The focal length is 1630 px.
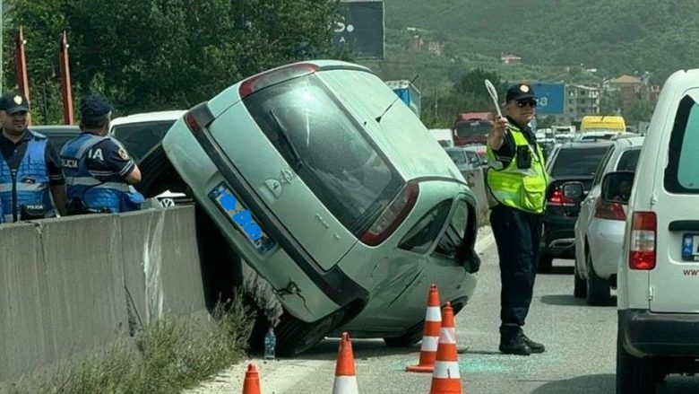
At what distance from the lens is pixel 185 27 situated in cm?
4884

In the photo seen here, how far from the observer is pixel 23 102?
11.1m

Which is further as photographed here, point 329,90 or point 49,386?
point 329,90

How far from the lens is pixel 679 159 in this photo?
841cm

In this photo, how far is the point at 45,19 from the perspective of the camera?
48.9 m

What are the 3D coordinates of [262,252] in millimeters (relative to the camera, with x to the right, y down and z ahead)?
(-622, 395, 11625)

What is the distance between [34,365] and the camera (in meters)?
8.21

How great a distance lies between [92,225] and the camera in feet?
30.7

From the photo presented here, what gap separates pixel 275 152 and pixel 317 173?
13.7 inches

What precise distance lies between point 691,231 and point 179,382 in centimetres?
352

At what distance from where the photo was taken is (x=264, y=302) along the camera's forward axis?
1223 centimetres

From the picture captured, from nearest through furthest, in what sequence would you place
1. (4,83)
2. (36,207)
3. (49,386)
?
(49,386), (36,207), (4,83)

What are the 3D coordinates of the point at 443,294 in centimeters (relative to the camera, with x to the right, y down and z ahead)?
(72, 75, 1252)

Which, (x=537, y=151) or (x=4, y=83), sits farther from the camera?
(x=4, y=83)

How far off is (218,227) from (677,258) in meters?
4.47

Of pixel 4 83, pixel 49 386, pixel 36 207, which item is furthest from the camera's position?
pixel 4 83

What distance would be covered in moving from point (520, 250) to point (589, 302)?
14.6 ft

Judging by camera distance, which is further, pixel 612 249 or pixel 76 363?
pixel 612 249

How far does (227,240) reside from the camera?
1212 centimetres

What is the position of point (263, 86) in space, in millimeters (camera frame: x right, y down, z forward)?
(-636, -810, 12008)

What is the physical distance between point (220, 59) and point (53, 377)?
39204 millimetres

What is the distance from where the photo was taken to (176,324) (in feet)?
35.3

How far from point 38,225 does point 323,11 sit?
43.7 metres
